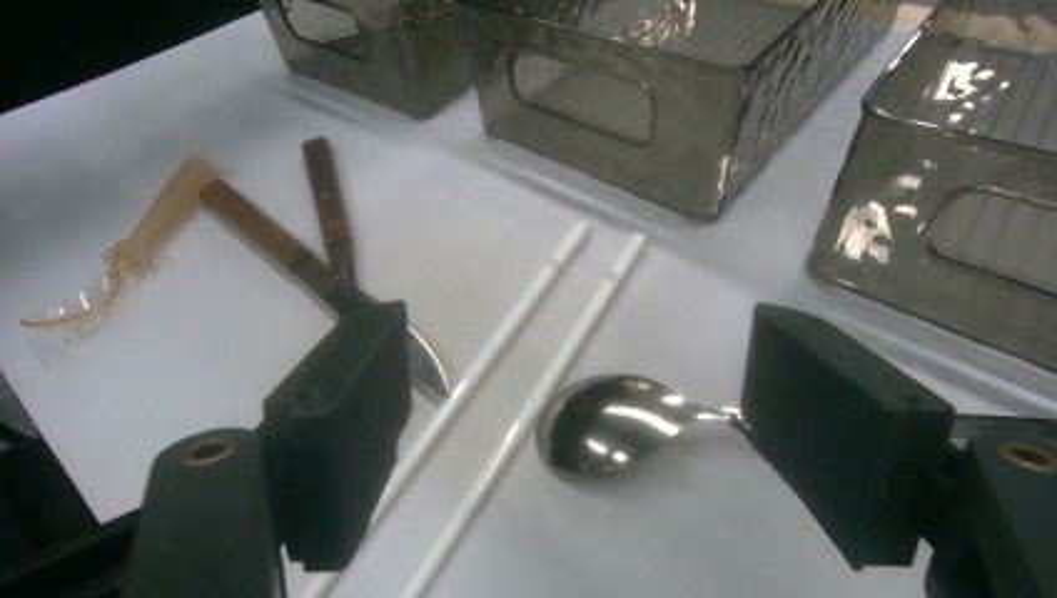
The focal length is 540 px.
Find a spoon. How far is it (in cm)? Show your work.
Pixel: (130, 255)
Edges: (56, 322), (212, 169)
Size in pixels = √((212 - 56)² + (322 - 169)²) = 219 px
True size ≈ 10.8 cm
Depth = focal length · true size / size in pixels = 540 · 10.8 / 219 = 26.6 cm
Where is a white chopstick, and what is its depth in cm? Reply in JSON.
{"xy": [599, 302], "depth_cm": 22.9}
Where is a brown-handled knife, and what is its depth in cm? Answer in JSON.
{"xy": [270, 237], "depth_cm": 26.3}
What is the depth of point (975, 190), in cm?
16.6
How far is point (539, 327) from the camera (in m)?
0.225
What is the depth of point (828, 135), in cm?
29.4
